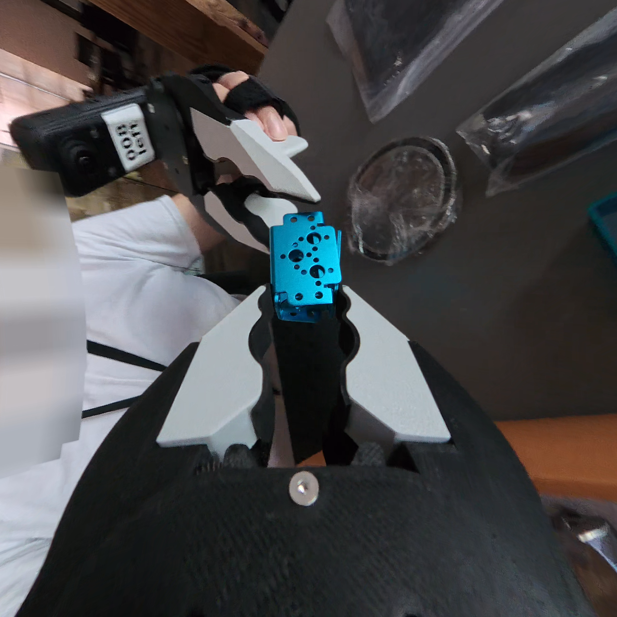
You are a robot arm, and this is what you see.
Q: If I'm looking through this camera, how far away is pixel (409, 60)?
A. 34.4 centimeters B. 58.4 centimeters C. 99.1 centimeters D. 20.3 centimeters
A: D.
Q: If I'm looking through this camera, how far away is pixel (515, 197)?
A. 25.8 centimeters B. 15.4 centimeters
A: B.
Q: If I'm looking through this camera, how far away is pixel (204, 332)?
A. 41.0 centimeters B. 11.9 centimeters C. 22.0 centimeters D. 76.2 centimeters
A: A.
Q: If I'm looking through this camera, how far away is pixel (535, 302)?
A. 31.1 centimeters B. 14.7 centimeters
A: B.
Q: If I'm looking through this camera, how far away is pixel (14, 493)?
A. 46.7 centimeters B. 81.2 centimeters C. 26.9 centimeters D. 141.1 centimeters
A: C.
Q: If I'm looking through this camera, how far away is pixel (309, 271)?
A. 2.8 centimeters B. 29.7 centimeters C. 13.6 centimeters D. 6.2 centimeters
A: C.
